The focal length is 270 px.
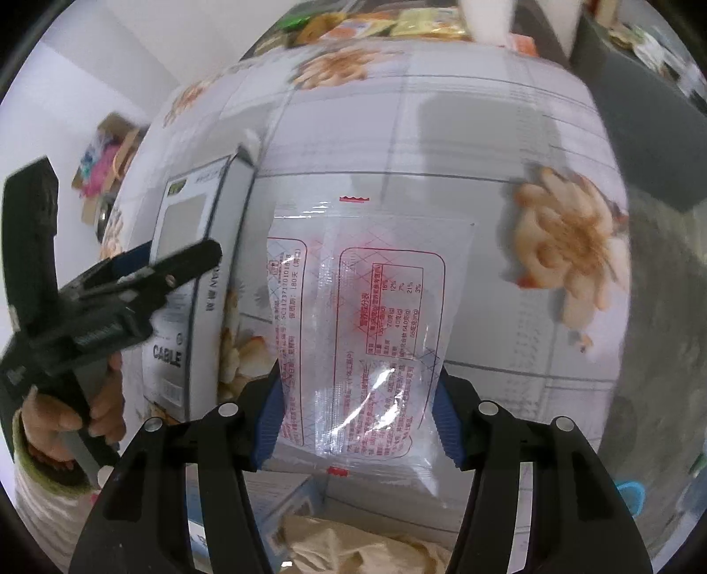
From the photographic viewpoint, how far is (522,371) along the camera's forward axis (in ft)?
0.346

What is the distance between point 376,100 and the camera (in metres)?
0.155

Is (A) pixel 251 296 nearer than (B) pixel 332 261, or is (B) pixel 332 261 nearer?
(B) pixel 332 261

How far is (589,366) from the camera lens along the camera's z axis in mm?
97

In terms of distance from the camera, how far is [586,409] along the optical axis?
3.63 inches

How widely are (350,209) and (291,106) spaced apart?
15.7 centimetres

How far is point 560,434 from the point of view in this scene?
0.061m

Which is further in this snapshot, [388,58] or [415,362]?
[388,58]

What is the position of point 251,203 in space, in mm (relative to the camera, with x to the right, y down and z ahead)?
(-78, -62, 171)

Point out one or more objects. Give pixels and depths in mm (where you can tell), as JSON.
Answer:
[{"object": "box", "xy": [207, 338], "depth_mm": 156}, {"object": "clear plastic wrapper", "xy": [366, 336]}]

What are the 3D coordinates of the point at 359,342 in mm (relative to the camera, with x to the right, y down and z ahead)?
(-2, 19, 105)

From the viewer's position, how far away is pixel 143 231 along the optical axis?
225mm

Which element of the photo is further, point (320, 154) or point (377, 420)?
point (320, 154)

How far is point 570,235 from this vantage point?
10.9 centimetres

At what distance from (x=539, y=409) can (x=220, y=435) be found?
0.429 ft

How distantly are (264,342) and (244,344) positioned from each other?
0.056 ft

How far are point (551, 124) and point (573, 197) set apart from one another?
53 millimetres

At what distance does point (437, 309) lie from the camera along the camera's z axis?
0.101 m
